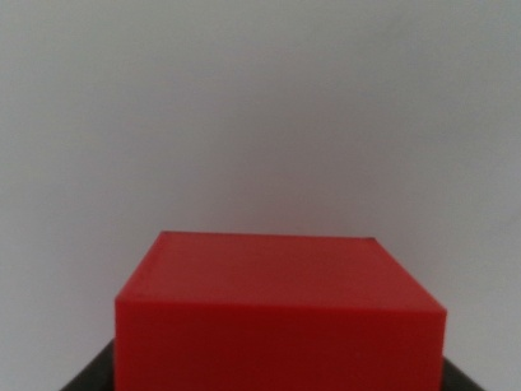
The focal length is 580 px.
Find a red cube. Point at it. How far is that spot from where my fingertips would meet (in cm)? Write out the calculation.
Where the fingertips would meet: pixel (266, 381), depth ≈ 11.9 cm
Red cube: pixel (280, 326), depth ≈ 9.1 cm
Ahead = object depth - fingertip depth = 9.1 - 11.9 = -2.8 cm
Right of the fingertips ≈ 0.1 cm
Down from the fingertips ≈ -1.6 cm
Total distance = √(ahead² + right² + down²) = √((-2.8)² + 0.1² + (-1.6)²) = 3.2 cm
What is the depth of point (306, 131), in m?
0.166
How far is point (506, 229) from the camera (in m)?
0.169
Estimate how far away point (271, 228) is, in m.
0.172
